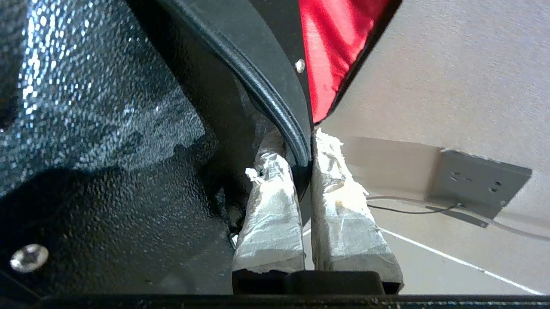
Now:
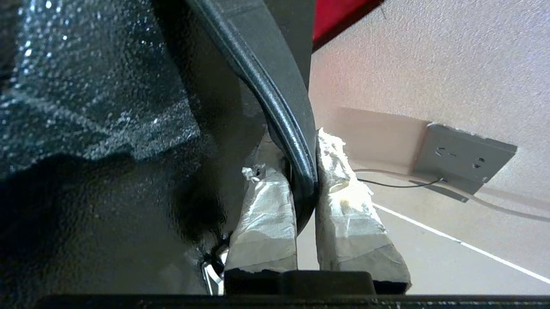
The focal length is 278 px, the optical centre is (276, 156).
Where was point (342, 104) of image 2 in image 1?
[356, 134]
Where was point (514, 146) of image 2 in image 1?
[529, 170]
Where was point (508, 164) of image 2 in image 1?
[524, 187]
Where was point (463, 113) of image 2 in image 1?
[475, 138]
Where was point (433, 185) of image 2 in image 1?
[450, 211]
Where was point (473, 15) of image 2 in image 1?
[477, 50]
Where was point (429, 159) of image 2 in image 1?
[444, 184]
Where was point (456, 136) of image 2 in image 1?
[470, 161]
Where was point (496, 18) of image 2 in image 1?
[497, 53]
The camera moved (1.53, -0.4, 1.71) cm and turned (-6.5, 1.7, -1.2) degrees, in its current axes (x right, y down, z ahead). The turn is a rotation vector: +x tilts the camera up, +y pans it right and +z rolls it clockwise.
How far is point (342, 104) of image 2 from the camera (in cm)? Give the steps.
Same point in image 1: (356, 134)
Lens distortion: small
With the camera's turn undone = (356, 134) rotated by (6.5, -1.7, 1.2) degrees = (349, 104)
Disparity in x = 349 - 342 = 7 px, too small to triangulate
Depth ~ 39.5 cm
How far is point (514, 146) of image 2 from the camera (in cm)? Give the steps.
Same point in image 1: (529, 170)
Lens distortion: small
With the camera's turn undone = (529, 170) rotated by (6.5, -1.7, 1.2) degrees = (514, 144)
Disparity in y = 144 - 146 = -2 px, too small to triangulate
Depth ~ 30.4 cm
